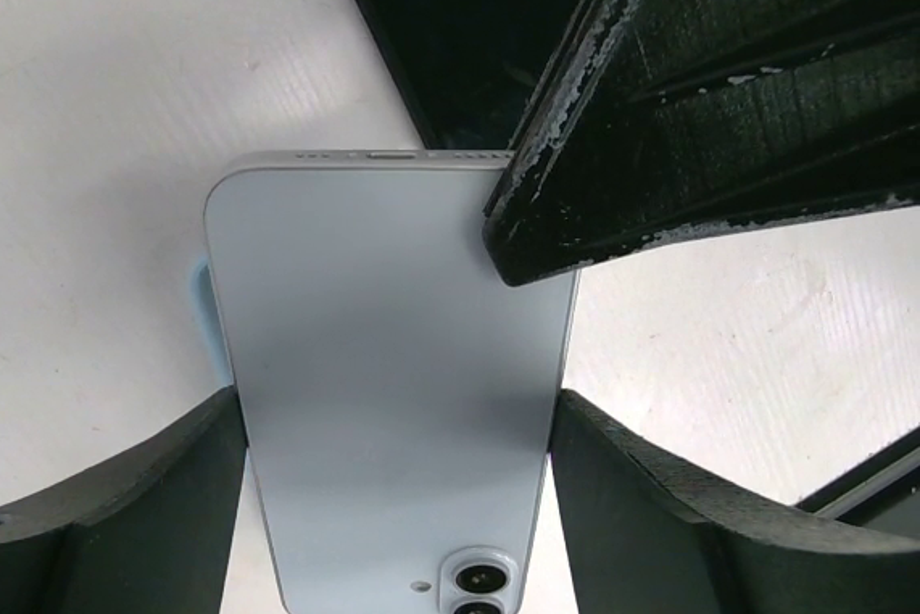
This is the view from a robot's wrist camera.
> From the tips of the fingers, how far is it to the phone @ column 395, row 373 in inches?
Distance is 0.8 inches.
